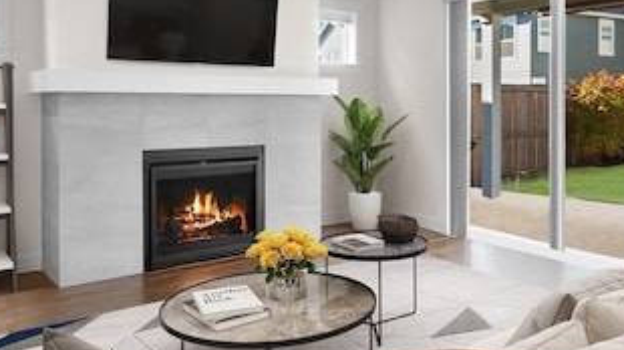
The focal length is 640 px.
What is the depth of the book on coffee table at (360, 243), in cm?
372.7
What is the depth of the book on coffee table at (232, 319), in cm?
285.7
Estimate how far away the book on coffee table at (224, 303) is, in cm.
295.8
